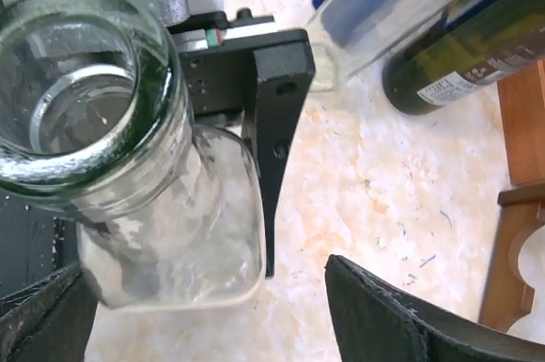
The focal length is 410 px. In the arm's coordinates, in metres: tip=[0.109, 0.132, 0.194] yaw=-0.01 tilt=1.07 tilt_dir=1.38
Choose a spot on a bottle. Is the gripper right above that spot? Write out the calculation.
Bottle: at (515, 25)
Where the gripper would land: (144, 275)
Error right in the picture ≈ 0.244 m
Error up in the picture ≈ 0.180 m
Picture right, in the arm's axes = (cos(yaw), sin(yaw)) = (cos(-0.01), sin(-0.01)) = (1.000, -0.010)
Picture up, in the arm's axes = (-sin(yaw), cos(yaw)) = (0.010, 1.000)
Move = error right × picture right + error up × picture up = 0.244 × (1.000, -0.010) + 0.180 × (0.010, 1.000) = (0.246, 0.178) m
Target = tip + move = (0.109, 0.132) + (0.246, 0.178) = (0.355, 0.310) m
Distance to move = √(0.246² + 0.178²) = 0.304 m
Lined up (within 0.02 m)? 0.304 ≥ 0.02, so no
